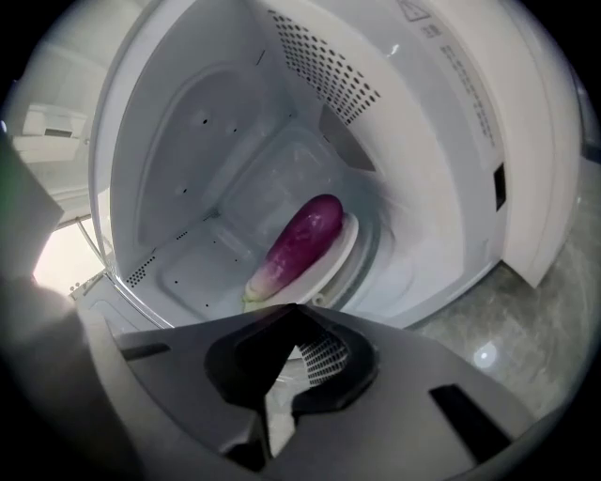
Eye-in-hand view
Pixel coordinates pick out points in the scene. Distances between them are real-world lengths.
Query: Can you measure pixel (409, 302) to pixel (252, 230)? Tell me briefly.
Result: It's about 29.9 cm.
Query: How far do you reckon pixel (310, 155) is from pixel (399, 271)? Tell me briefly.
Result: Roughly 22.2 cm.
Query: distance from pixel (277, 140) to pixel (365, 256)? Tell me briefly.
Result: The distance is about 23.0 cm.
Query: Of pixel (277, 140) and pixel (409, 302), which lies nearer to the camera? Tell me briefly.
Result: Closer: pixel (409, 302)
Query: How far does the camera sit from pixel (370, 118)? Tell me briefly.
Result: Depth: 6.0 cm.
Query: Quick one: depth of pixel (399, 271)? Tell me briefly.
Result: Roughly 8.8 cm.
